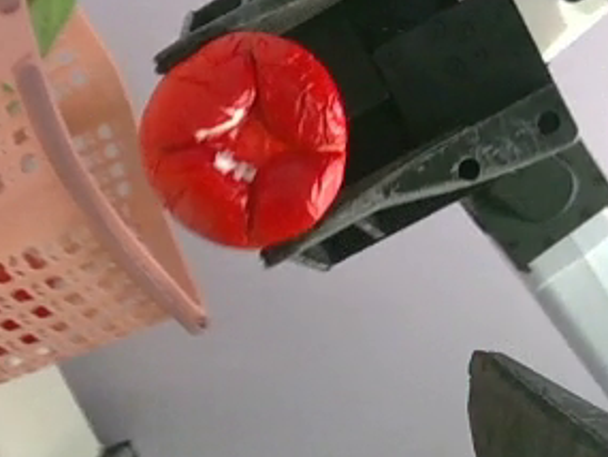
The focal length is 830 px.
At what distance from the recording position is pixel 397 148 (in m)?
0.31

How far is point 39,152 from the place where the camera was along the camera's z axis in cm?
45.3

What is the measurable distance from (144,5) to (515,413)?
2.347 ft

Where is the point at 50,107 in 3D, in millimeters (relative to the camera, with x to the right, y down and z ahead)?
(-142, -67, 458)

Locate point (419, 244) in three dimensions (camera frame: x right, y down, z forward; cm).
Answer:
(10.7, 1.6, 79.7)

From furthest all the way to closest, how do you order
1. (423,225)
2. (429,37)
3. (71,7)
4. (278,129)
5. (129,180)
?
(423,225) > (129,180) > (71,7) > (429,37) > (278,129)

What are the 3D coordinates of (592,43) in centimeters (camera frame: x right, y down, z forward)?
(25.3, -16.2, 76.5)

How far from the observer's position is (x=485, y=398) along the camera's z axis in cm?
14.3

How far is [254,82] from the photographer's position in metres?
0.22

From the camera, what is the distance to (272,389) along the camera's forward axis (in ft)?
2.65

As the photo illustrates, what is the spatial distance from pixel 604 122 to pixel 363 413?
0.35 m

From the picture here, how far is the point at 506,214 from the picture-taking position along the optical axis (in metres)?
0.39

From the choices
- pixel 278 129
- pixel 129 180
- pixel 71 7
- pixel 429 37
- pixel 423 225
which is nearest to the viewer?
pixel 278 129

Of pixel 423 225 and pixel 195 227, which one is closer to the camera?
pixel 195 227

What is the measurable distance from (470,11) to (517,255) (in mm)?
150

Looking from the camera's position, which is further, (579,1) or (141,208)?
(141,208)

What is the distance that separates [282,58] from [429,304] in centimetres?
60.0

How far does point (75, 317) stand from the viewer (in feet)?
1.67

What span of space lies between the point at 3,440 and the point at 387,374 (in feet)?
1.23

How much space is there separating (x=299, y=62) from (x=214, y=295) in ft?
1.93

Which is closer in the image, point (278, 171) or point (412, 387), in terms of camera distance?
point (278, 171)

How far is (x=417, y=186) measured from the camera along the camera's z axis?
0.874 ft

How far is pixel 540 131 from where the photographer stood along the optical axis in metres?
0.29
